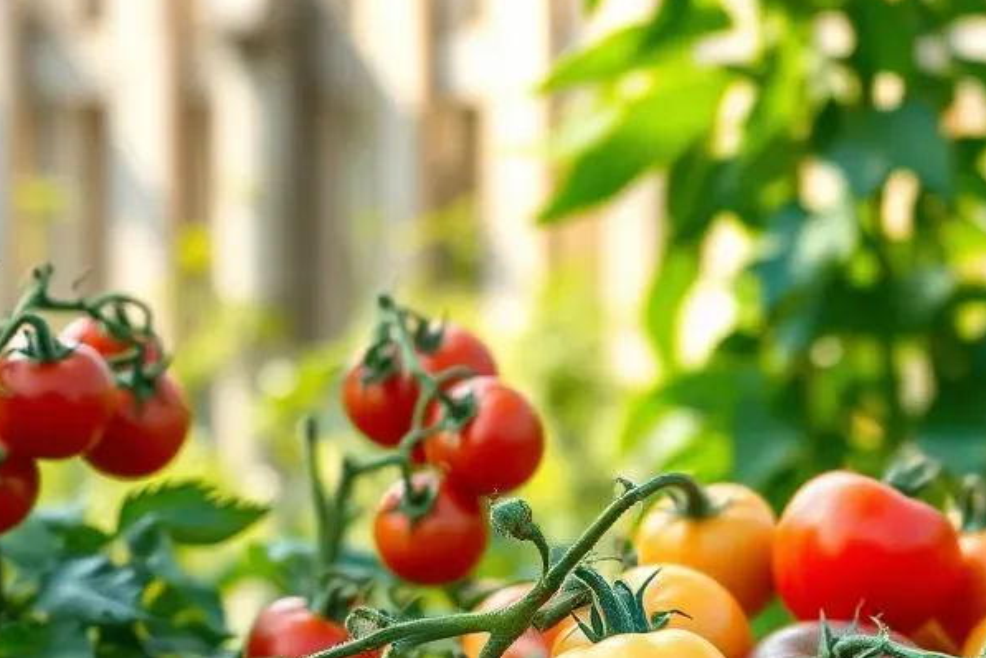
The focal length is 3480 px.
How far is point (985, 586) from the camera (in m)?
1.264
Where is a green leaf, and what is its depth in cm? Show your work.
Position in the image: (189, 513)
Edge pixels: (121, 508), (261, 518)
Apparent size = √((261 − 121)² + (518 − 508)²) = 140 px
Actual size ≈ 5.5 cm
Distance = focal length × actual size ÷ apparent size = 3480 × 5.5 ÷ 140 = 136.7 cm
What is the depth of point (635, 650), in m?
1.076
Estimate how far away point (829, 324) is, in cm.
178.0
